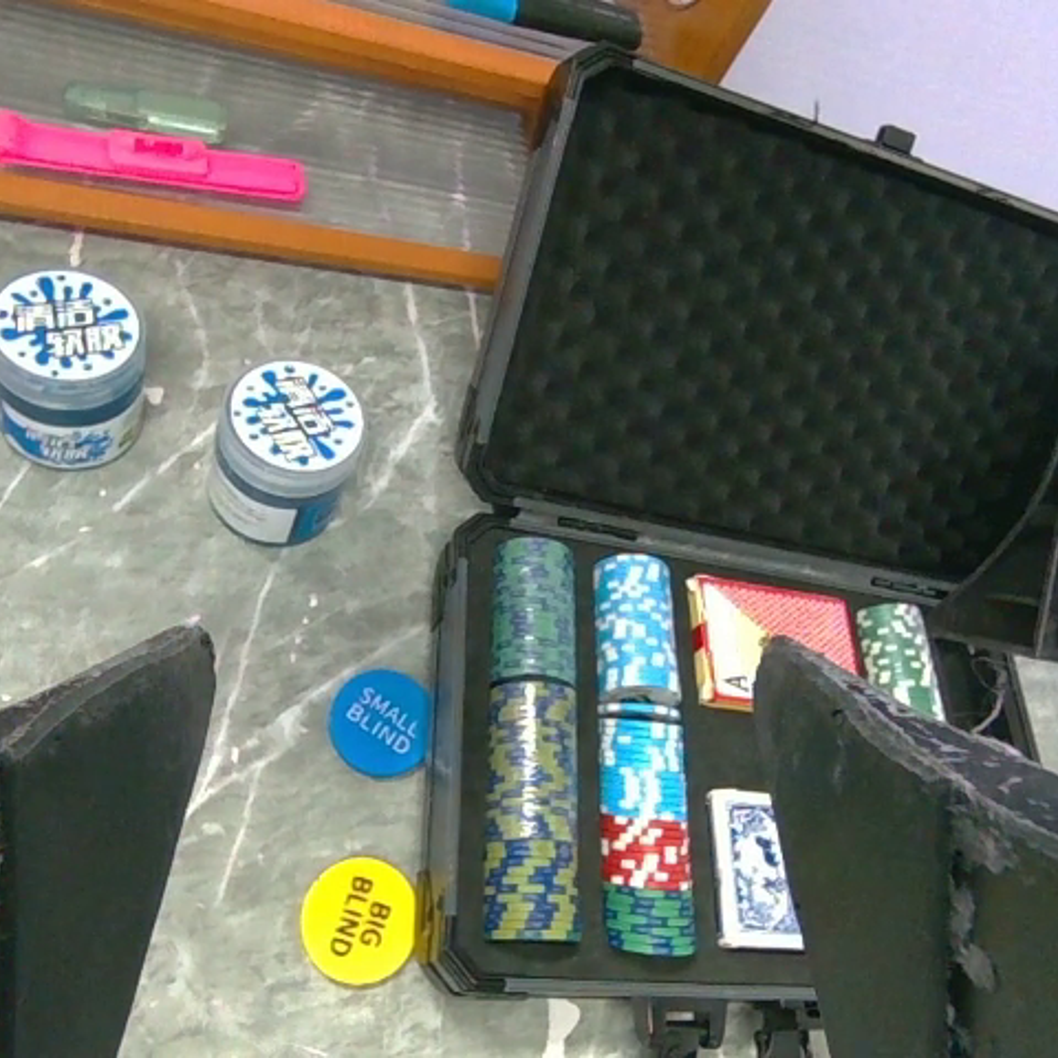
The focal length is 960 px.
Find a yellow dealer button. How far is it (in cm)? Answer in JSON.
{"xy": [360, 898], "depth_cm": 40.3}
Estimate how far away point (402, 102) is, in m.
0.642
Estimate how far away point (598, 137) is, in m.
0.432
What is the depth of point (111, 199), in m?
0.502
